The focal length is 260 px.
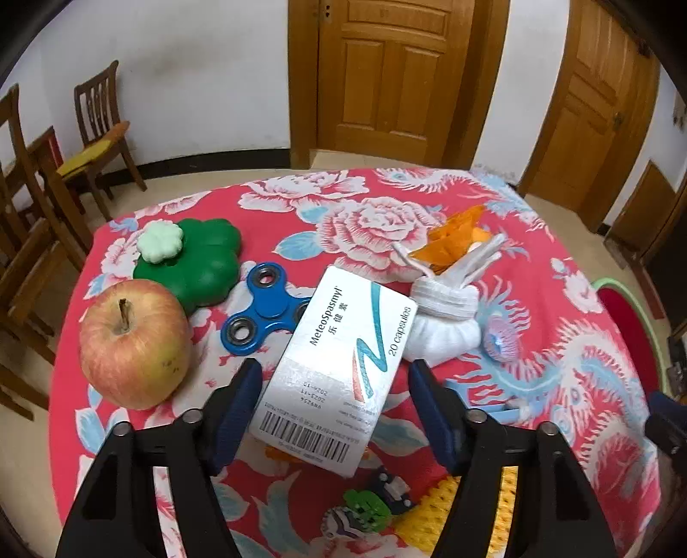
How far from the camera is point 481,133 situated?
103.6 cm

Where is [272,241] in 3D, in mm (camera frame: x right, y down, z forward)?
(-55, -43, 216)

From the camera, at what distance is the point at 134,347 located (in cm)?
9.5

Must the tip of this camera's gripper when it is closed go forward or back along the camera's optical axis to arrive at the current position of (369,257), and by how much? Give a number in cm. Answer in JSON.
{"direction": "forward", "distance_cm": 7.7}

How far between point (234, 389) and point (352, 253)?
14.8 centimetres

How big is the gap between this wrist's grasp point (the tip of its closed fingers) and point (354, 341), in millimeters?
21

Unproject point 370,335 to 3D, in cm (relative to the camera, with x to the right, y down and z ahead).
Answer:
(1.5, 1.9, 11.8)

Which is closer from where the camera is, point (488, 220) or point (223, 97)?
point (488, 220)

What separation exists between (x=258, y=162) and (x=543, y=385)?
155.2 centimetres

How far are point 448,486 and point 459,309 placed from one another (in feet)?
0.322

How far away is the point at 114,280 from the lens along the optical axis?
0.188 m

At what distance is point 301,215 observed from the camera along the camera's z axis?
238mm

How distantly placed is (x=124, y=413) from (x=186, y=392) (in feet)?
0.193

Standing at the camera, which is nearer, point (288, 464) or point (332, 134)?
point (288, 464)

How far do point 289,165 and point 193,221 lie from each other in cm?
133.0

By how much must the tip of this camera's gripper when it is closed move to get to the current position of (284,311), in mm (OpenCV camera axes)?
(-34, -23, 36)

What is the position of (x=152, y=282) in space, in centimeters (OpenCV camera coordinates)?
(-10.2, -0.6, 12.0)

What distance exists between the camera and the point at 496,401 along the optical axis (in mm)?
140

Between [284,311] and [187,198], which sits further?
[187,198]

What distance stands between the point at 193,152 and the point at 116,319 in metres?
1.629

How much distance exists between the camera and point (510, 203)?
0.283m

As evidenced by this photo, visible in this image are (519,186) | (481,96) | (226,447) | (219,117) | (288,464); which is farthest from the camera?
(519,186)

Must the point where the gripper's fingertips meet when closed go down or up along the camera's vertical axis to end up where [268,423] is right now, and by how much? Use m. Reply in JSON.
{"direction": "down", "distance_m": 0.018}

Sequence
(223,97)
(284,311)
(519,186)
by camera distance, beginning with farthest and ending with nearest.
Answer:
(519,186) → (223,97) → (284,311)

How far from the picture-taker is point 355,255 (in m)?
0.209

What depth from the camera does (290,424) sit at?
98mm

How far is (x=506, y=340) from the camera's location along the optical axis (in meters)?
0.165
